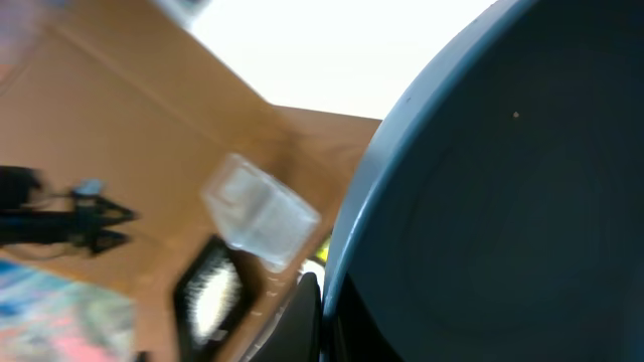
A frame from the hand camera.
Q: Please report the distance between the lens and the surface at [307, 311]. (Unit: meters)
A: Roughly 0.068 m
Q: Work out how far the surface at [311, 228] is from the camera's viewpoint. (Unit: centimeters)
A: Roughly 61.1 cm
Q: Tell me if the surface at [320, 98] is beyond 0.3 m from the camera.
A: Yes
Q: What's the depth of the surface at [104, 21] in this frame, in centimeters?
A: Roughly 88.2 cm
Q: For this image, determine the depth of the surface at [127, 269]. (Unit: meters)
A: Roughly 1.144 m
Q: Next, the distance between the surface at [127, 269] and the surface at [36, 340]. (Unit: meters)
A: Roughly 0.560 m
